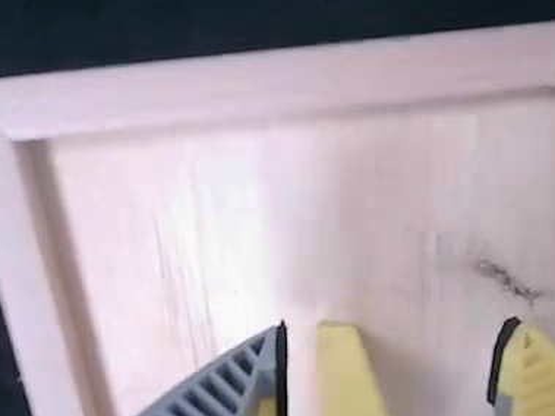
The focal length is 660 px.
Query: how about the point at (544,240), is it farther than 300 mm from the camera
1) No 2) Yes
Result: 1) No
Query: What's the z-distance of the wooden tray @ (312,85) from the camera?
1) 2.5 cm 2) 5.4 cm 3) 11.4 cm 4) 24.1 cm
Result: 3) 11.4 cm
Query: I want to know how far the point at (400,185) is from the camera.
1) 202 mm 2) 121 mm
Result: 2) 121 mm
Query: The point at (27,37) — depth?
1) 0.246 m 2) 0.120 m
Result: 2) 0.120 m
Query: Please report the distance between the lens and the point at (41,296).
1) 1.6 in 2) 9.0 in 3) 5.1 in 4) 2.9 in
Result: 3) 5.1 in
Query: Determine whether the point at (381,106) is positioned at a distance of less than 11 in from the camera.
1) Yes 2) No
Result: 1) Yes
